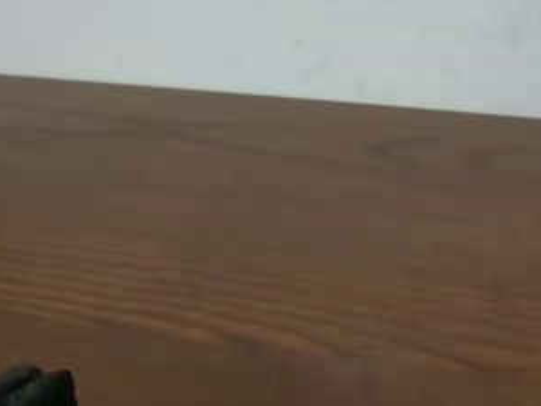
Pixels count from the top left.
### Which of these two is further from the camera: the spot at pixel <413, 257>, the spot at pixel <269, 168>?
the spot at pixel <269, 168>

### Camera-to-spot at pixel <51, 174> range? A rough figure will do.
51 centimeters

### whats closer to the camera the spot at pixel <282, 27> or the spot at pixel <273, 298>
the spot at pixel <273, 298>

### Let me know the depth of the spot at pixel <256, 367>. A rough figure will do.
32 centimeters

